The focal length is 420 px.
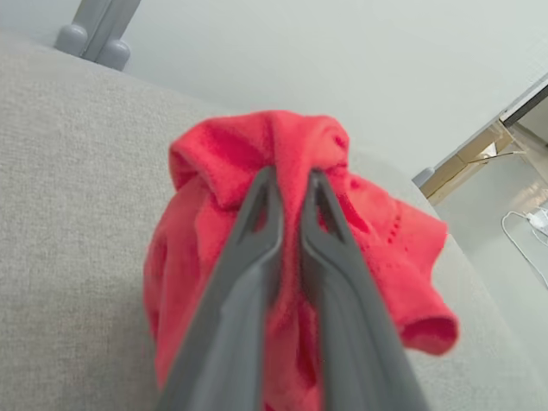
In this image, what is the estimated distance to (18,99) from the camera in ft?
1.001

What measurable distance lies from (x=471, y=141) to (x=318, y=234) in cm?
137.9

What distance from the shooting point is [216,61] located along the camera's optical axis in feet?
2.459

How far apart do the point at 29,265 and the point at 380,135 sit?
37.31 inches

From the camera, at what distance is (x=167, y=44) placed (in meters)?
0.694

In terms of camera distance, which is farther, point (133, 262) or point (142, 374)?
point (133, 262)

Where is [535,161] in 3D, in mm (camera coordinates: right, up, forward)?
(2391, 404, 3775)

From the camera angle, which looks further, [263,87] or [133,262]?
[263,87]

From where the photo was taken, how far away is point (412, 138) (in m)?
1.123

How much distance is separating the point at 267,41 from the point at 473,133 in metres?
0.741

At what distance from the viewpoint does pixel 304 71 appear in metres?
0.828

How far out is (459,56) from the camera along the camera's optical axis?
36.26 inches

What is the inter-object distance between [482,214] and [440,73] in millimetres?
1391

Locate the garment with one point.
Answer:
[210,155]

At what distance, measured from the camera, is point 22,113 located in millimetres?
299

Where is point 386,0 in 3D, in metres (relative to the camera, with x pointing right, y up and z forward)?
(0.211, 0.382, 0.747)

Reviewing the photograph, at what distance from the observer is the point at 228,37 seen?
0.718 m

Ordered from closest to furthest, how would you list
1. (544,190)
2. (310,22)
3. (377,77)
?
1. (310,22)
2. (377,77)
3. (544,190)
